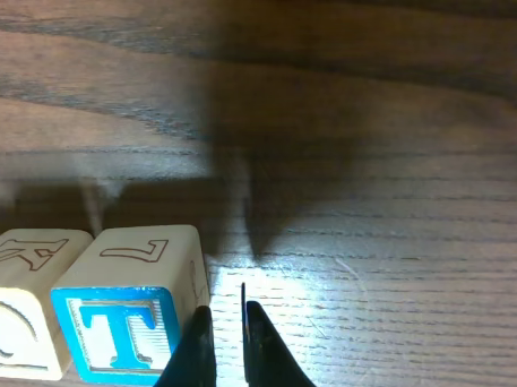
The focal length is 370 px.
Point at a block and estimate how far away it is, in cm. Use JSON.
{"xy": [130, 290], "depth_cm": 8.3}
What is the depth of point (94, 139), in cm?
10.1
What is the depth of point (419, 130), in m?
0.088
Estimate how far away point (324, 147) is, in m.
0.093
